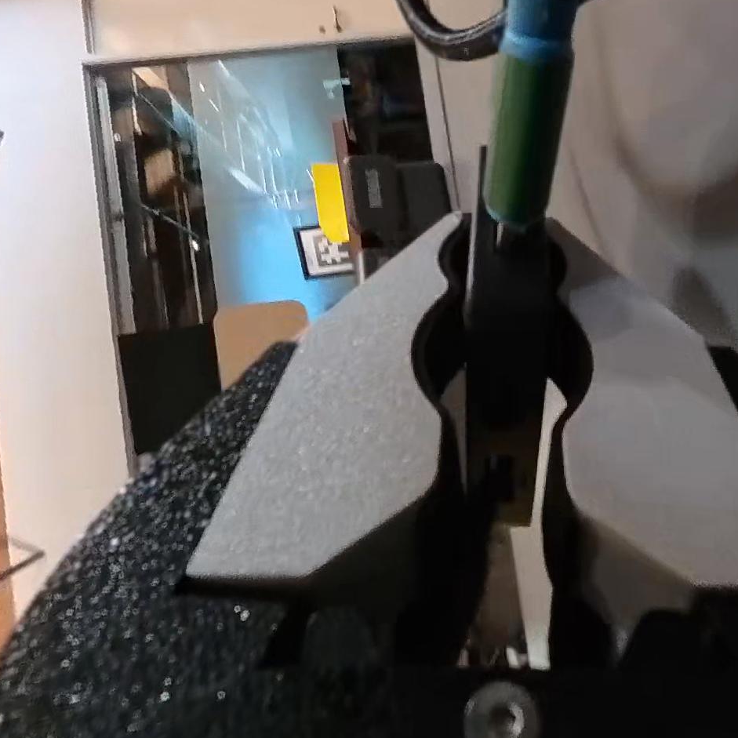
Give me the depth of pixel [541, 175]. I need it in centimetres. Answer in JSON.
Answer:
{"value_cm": 8.7}
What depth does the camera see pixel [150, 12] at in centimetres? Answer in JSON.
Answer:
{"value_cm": 402.4}
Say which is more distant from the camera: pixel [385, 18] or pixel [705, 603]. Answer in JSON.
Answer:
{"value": "pixel [385, 18]"}
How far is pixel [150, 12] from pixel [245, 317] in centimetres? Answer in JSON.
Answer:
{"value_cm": 325.6}
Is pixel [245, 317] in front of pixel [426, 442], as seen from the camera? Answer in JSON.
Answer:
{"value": false}
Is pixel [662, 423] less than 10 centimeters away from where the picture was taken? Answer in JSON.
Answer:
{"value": true}
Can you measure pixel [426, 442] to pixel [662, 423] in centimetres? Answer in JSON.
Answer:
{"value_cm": 3.0}
